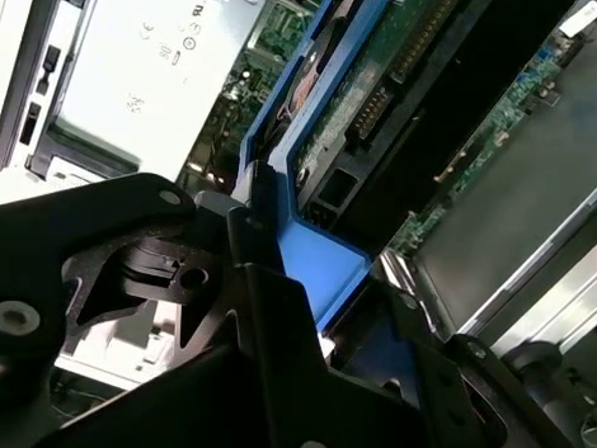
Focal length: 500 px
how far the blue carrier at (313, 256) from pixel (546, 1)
roughly 7.6 centimetres
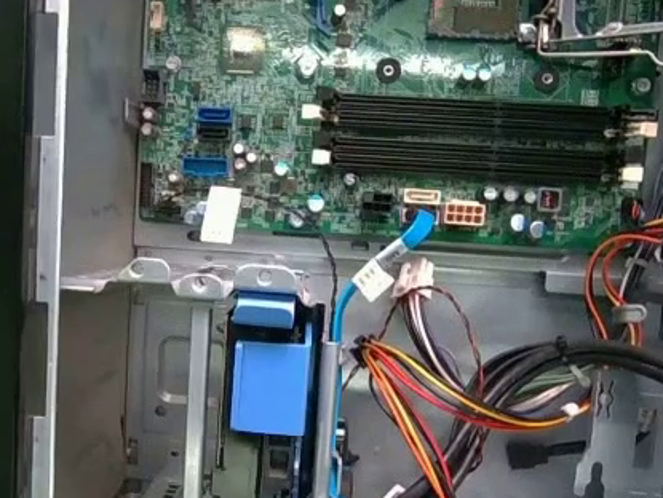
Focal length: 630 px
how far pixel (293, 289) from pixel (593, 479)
roughly 18.9 centimetres
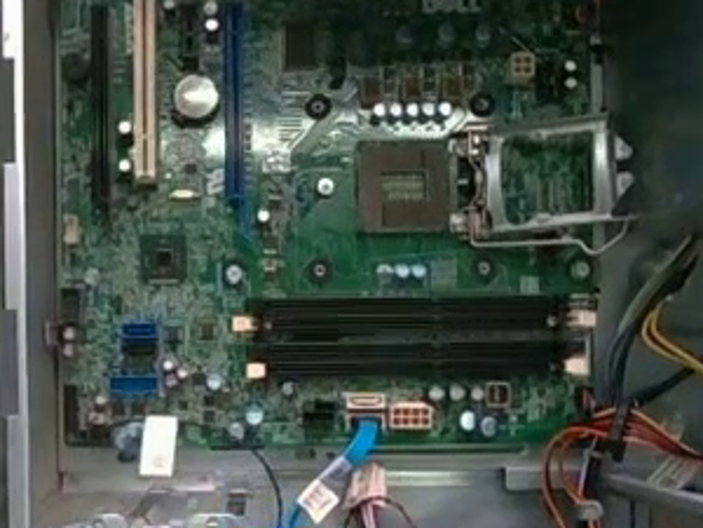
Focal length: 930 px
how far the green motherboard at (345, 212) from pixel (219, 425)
roughly 11.3 centimetres
